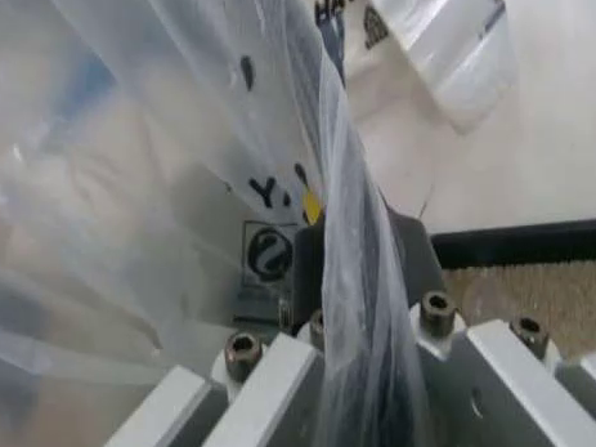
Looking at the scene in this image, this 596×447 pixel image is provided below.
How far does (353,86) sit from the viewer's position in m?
0.45

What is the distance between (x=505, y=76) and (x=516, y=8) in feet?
0.18

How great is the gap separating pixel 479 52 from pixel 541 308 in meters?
0.28

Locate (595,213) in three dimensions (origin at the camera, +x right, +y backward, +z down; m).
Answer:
(0.362, -0.497, -0.009)

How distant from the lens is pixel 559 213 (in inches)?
19.96

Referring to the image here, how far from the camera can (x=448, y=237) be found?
565mm

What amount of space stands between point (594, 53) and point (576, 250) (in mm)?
208

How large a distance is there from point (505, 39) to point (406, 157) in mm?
168

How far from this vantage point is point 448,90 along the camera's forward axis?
37.4 centimetres

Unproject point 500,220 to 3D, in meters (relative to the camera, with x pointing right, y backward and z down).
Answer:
(0.262, -0.533, -0.003)

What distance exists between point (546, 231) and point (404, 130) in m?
0.21

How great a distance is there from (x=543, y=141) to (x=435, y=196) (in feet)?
0.43

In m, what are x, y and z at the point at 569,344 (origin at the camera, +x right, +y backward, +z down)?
(0.320, -0.485, 0.107)

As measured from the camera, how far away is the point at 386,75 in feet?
1.46

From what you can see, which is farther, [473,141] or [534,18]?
[473,141]

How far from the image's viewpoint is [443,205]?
0.54 m

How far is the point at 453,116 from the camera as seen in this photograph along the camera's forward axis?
384 millimetres

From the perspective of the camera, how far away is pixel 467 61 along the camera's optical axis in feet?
1.20

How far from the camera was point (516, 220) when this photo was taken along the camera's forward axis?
0.53 meters
